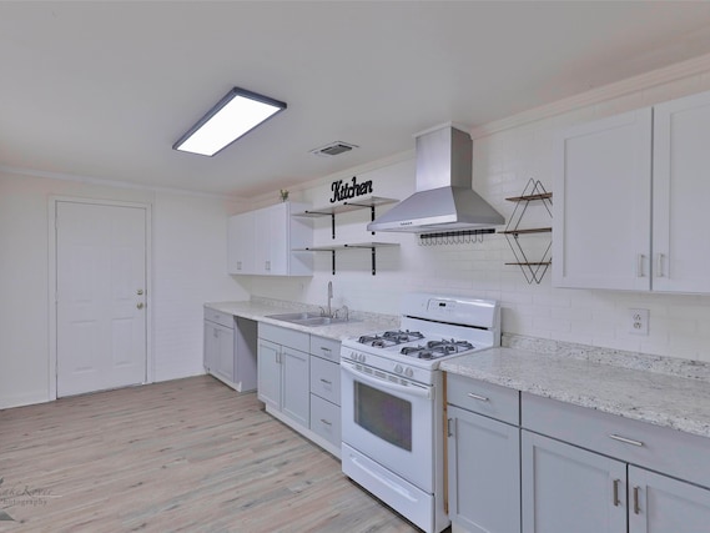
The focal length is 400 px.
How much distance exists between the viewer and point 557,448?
5.54 feet

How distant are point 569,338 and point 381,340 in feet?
3.64

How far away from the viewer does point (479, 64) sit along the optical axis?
1893 millimetres

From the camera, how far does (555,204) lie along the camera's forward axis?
2.03 meters

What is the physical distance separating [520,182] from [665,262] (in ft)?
3.27

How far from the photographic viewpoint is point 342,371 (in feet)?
8.90

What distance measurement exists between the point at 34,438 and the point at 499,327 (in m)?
3.74

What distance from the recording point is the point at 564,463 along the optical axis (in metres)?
1.67

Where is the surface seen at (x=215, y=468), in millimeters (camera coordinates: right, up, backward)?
(-983, -1421, -2801)

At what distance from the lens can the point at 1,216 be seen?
385cm

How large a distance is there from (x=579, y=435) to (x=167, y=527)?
2142 millimetres

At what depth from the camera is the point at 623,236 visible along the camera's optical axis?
5.96 feet

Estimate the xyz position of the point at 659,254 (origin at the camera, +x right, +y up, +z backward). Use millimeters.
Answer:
(1292, 53, -1707)

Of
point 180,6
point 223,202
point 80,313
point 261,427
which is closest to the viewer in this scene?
point 180,6

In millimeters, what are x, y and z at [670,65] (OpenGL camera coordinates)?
(1470, 936, -1873)

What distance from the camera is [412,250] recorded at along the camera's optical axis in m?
3.19

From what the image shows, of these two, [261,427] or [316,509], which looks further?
[261,427]

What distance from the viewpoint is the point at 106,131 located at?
9.11 ft

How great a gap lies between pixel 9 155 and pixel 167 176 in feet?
4.13

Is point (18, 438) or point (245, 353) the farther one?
point (245, 353)

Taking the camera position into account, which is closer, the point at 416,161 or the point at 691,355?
the point at 691,355

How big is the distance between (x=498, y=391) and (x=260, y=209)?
3.79m

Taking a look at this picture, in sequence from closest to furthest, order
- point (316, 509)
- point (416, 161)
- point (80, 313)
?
1. point (316, 509)
2. point (416, 161)
3. point (80, 313)
